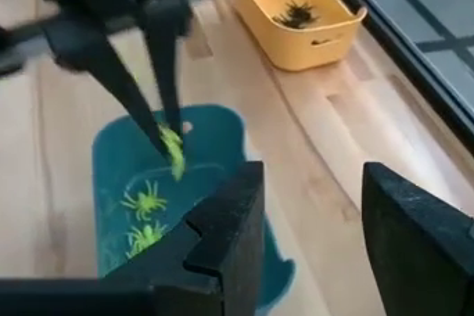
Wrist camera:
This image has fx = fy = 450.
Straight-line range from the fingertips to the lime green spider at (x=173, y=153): 163 mm.
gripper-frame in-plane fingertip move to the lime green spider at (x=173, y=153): Left 71 mm / down 57 mm.
